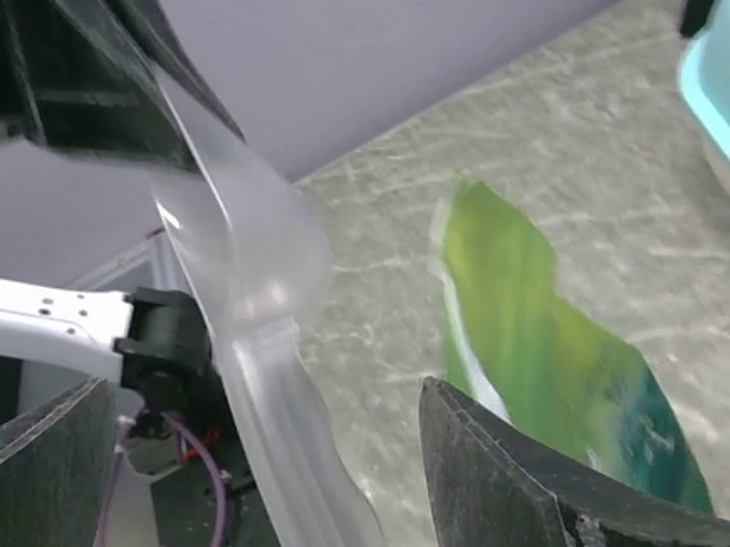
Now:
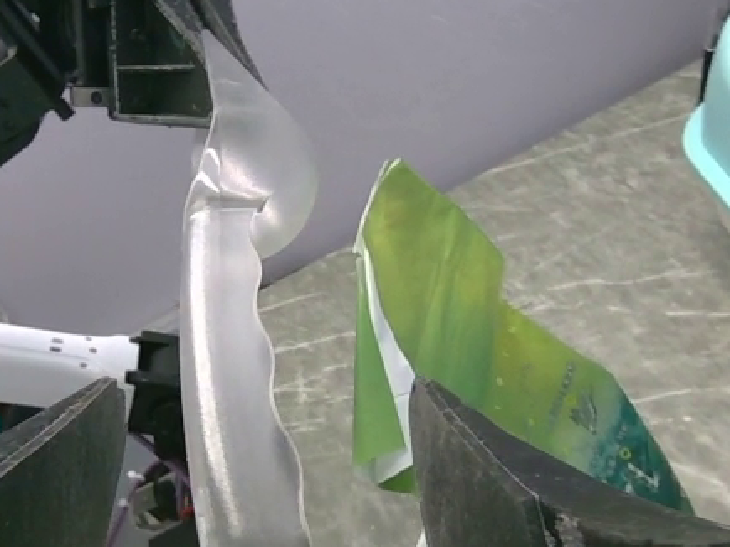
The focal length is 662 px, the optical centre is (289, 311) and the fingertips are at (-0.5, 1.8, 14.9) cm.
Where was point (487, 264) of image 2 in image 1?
[546, 267]
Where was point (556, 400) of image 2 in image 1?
[592, 381]
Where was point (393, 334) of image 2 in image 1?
[478, 362]
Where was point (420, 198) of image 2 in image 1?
[490, 212]
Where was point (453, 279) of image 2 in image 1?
[522, 291]
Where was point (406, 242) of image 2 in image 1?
[480, 259]
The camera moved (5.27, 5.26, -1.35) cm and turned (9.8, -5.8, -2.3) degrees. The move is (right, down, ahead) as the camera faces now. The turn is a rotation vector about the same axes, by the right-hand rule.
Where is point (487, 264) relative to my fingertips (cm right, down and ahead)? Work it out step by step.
Match in image 1: (546, 267)
Lens distortion: small
With the camera's turn undone = (546, 267) rotated by (-9.8, 5.8, 2.3) degrees = (627, 394)
Disparity in x = 627 - 487 = 140 px
Pixels from centre = 627 - 289 = 338 px
Depth = (focal length × move right - pixels from centre × move ahead) / disparity = (662 × 5.27 - 338 × (-1.35)) / 140 = (3488.74 - (-456.3)) / 140 = 3945.04 / 140 = 28.2 cm
Right of the camera = (x - centre x) × depth / focal length = (487 - 289) × 28.2 / 662 = 8.4 cm
Down from the camera = (y - centre y) × depth / focal length = (264 - 311) × 28.2 / 662 = -2.0 cm
From the fingertips = (right, down, depth) - fingertips = (8.4, -2.0, 28.2) - (-0.5, 1.8, 14.9) = (8.9, -3.8, 13.3) cm
If I closed now, would that point be between the fingertips? no
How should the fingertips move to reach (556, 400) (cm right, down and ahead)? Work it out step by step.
Match in image 1: (592, 381)
Lens distortion: small
With the camera's turn undone = (592, 381) rotated by (-9.8, 5.8, 2.3) degrees = (685, 521)
Disparity in x = 685 - 556 = 129 px
Pixels from centre = 685 - 289 = 396 px
Depth = (focal length × move right - pixels from centre × move ahead) / disparity = (662 × 5.27 - 396 × (-1.35)) / 129 = (3488.74 - (-534.6)) / 129 = 4023.34 / 129 = 31.2 cm
Right of the camera = (x - centre x) × depth / focal length = (556 - 289) × 31.2 / 662 = 12.6 cm
Down from the camera = (y - centre y) × depth / focal length = (400 - 311) × 31.2 / 662 = 4.2 cm
From the fingertips = (right, down, depth) - fingertips = (12.6, 4.2, 31.2) - (-0.5, 1.8, 14.9) = (13.1, 2.4, 16.3) cm
If I closed now, would that point be between the fingertips? no
